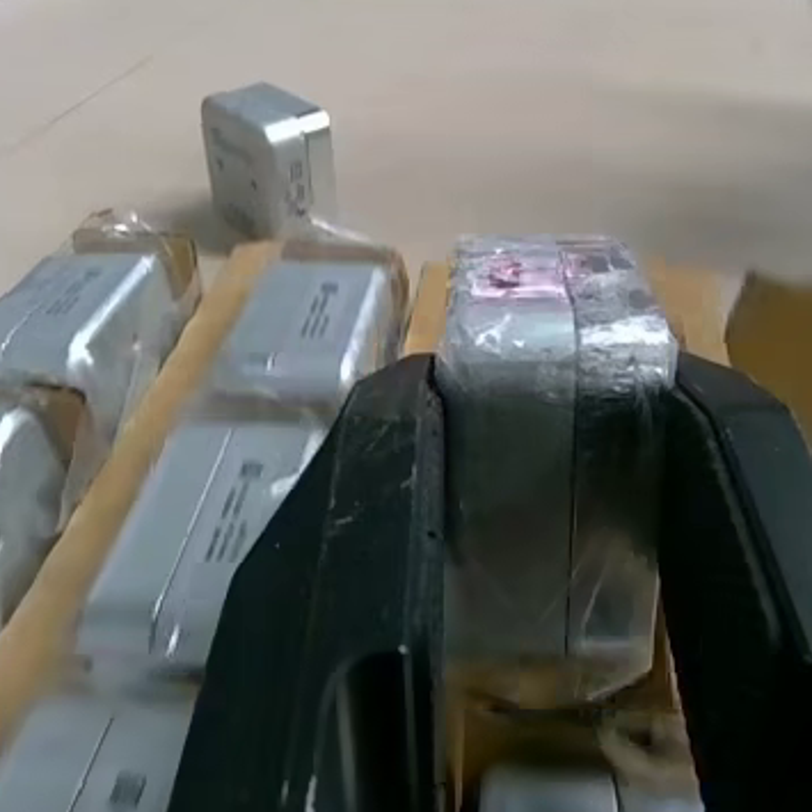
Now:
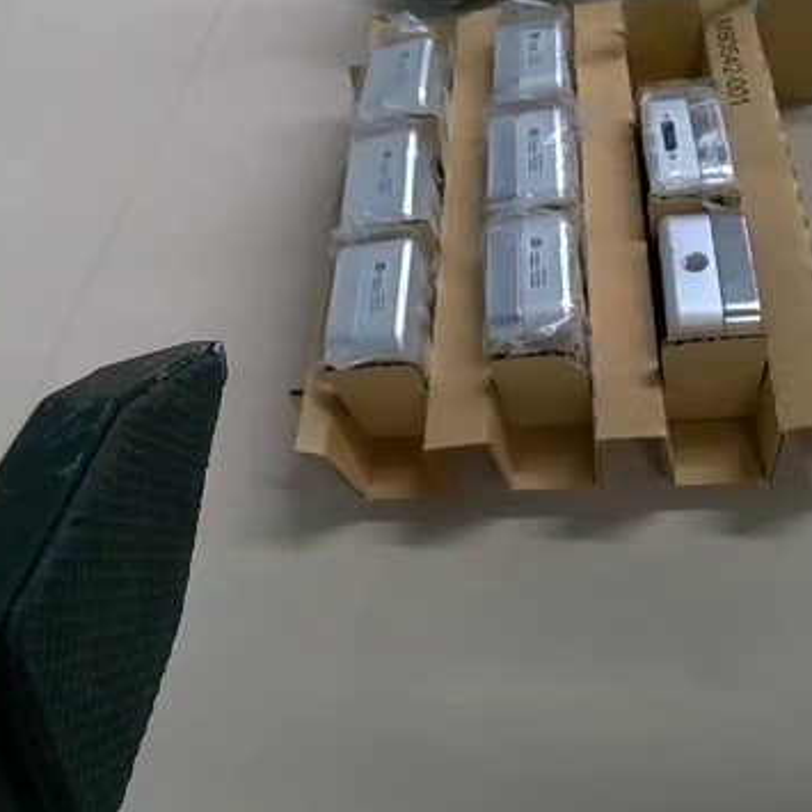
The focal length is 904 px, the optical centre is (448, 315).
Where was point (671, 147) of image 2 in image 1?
hidden
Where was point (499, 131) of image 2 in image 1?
[184, 453]
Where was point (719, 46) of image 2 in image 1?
hidden
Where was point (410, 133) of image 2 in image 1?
[7, 418]
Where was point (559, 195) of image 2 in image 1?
hidden
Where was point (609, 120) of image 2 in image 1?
hidden
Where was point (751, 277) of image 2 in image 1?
out of view
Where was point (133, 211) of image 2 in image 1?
out of view
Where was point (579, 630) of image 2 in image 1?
out of view
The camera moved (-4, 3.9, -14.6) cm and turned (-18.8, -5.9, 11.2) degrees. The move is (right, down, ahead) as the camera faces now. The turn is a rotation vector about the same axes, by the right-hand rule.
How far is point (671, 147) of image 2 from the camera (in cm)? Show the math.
Same point in image 1: hidden, so can't triangulate
Depth ≈ 25.7 cm
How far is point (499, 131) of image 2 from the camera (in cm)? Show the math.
Same point in image 1: (184, 453)
Lens distortion: small
Corrected for the turn = (184, 453) rotated by (18.8, 5.9, -11.2) degrees = (285, 194)
Parallax in x = 285 − 499 = -214 px
Pixels from centre = 285 − 448 = -163 px
Depth = (focal length × move right − pixels from centre × move ahead) ÷ parallax = (904 × (-4) − (-163) × (-14.6)) ÷ (-214) = (-3616 − 2379.8) ÷ (-214) = -5995.8 ÷ (-214) = 28.0 cm
